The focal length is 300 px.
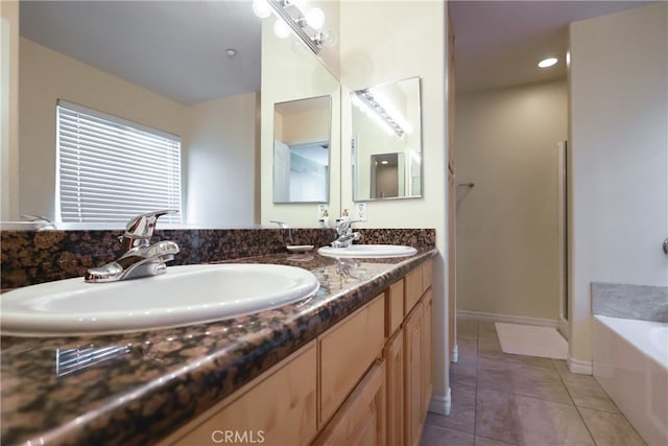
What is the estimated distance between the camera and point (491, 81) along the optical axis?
9.33 feet

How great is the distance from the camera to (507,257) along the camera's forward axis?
2924 mm

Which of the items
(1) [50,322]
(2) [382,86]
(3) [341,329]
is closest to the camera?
(1) [50,322]

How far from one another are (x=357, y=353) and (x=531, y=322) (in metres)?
2.97

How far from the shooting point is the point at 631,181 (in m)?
1.88

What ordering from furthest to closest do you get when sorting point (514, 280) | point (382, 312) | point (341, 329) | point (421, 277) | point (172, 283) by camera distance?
point (514, 280) > point (421, 277) > point (382, 312) > point (172, 283) > point (341, 329)

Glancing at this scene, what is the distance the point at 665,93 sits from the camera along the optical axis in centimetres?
186

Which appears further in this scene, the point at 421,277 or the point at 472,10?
the point at 472,10

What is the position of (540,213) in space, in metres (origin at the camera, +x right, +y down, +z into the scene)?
(1.96, -0.09, 2.82)

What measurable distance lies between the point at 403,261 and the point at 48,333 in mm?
836

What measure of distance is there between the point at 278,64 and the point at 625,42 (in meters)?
2.27

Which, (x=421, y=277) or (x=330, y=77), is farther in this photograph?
(x=330, y=77)

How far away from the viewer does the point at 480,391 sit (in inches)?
68.9

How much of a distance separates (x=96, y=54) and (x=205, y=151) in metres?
0.32

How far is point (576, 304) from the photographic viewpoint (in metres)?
2.02

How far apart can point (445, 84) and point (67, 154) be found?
1.70 m

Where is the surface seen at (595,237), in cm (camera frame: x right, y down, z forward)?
(173, 10, 195)

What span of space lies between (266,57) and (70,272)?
105cm

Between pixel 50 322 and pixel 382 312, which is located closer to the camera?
pixel 50 322

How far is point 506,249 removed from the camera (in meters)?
2.93

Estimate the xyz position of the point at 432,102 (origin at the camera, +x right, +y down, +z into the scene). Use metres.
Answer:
(0.55, -0.66, 1.64)

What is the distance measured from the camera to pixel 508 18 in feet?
6.68

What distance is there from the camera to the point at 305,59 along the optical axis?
159cm
